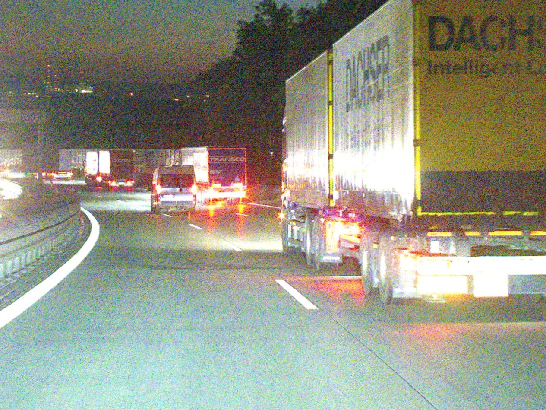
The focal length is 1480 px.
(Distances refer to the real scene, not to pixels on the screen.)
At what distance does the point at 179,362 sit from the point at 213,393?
2301 mm

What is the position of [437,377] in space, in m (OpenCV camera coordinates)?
(1.36, 1.42, 12.28)

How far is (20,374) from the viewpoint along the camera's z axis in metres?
12.5

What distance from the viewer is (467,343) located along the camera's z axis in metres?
15.7

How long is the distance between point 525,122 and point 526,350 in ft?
9.53

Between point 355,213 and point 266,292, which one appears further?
point 355,213

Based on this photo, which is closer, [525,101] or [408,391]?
[408,391]

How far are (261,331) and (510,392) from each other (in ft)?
17.6

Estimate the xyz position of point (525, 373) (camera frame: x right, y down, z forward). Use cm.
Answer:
(214, 142, 1259)

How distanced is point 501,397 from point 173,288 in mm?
12708

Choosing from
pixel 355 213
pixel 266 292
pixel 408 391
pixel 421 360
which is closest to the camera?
pixel 408 391

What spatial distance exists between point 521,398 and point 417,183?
6.94 m

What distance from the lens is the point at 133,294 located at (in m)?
22.2

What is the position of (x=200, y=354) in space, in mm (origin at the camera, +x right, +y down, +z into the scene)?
(-686, 1412, 14067)

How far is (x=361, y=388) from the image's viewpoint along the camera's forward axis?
11.6 meters

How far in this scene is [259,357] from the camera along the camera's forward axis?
45.2 ft

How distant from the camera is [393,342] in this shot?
1517 centimetres

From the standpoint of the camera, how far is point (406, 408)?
10.5 m

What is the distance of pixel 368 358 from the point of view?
1360 centimetres

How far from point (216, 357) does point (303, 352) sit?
95 centimetres

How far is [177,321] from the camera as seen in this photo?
17789mm

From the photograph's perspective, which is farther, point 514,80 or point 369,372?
point 514,80

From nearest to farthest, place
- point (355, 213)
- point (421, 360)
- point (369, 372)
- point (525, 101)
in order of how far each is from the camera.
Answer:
point (369, 372) < point (421, 360) < point (525, 101) < point (355, 213)
